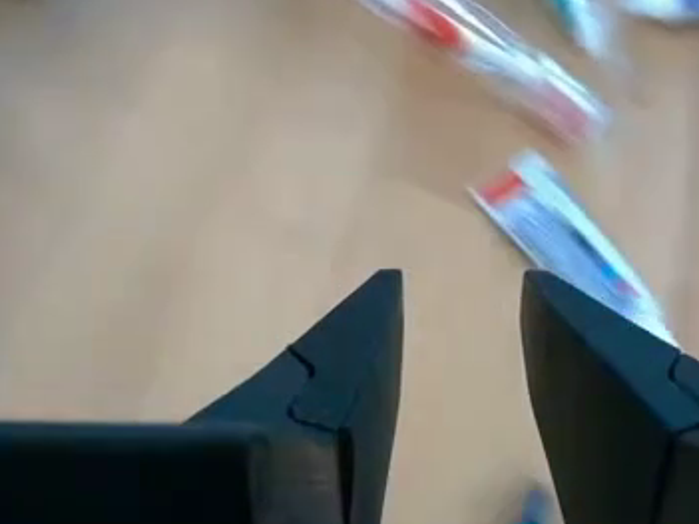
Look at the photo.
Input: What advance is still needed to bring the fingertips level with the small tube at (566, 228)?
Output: About 143 mm along the axis.
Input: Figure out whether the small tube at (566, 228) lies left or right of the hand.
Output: Pretty sure it's right.
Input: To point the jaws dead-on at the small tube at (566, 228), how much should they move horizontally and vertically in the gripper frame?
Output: Go 56 mm right and 49 mm down.
